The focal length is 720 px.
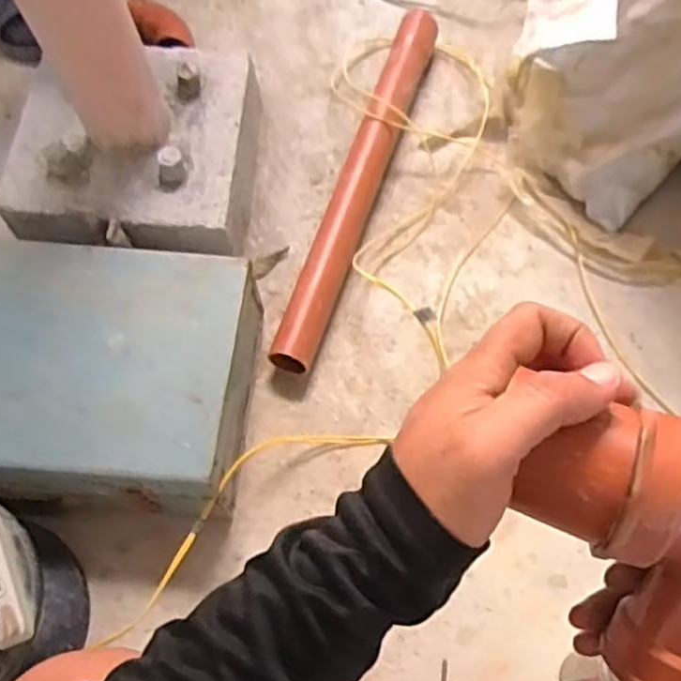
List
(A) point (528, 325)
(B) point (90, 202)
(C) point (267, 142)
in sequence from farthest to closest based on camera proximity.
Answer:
(C) point (267, 142), (B) point (90, 202), (A) point (528, 325)

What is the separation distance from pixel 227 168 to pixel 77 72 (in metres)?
0.20

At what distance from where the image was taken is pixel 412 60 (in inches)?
45.90

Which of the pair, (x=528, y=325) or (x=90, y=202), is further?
(x=90, y=202)

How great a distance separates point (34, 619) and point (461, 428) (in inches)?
25.17

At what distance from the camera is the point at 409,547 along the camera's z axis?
24.8cm

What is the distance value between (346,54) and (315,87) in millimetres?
76

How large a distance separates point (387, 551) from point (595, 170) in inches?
35.82

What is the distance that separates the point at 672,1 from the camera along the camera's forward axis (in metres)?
0.88

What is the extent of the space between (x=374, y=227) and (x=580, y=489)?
87.4 cm

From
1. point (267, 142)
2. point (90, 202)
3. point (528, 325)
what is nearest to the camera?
point (528, 325)

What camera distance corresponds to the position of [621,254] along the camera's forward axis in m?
1.03

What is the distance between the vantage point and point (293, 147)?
1.17 meters

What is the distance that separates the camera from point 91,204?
1001 mm

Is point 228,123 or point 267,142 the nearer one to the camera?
point 228,123

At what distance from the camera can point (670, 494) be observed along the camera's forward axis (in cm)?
24.9

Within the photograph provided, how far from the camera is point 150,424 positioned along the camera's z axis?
0.83m

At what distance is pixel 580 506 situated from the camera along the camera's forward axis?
26.3 cm

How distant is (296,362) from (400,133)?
42.6 cm

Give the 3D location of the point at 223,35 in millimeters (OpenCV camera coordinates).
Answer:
(-180, -466, 1264)

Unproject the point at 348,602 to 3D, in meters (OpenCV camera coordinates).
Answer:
(0.003, 0.096, 0.249)

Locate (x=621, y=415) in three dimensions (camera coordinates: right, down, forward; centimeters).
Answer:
(10.8, 3.0, 26.9)
